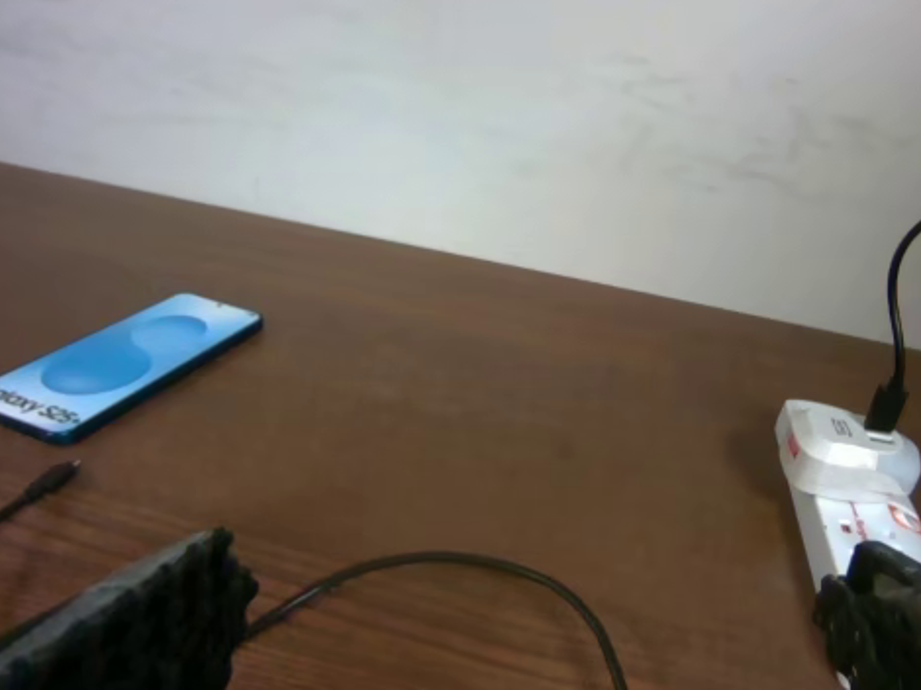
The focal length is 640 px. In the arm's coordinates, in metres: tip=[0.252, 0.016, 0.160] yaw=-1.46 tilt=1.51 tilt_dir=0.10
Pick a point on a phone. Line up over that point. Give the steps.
Phone: at (65, 394)
Spot straight below the gripper: below the image
Error right in the image ≈ -0.248 m
Error up in the image ≈ 0.227 m
Image right, in the arm's axes = (cos(yaw), sin(yaw)) = (cos(-1.46), sin(-1.46)) = (0.111, -0.994)
Image up, in the arm's axes = (-sin(yaw), cos(yaw)) = (0.994, 0.111)
Move = error right × image right + error up × image up = -0.248 × (0.111, -0.994) + 0.227 × (0.994, 0.111) = (0.198, 0.272) m
Target = tip + move = (0.252, 0.016) + (0.198, 0.272) = (0.450, 0.288) m
Distance to move = √(0.198² + 0.272²) = 0.336 m
Lined up already (within 0.02 m)? 0.336 ≥ 0.02, so no
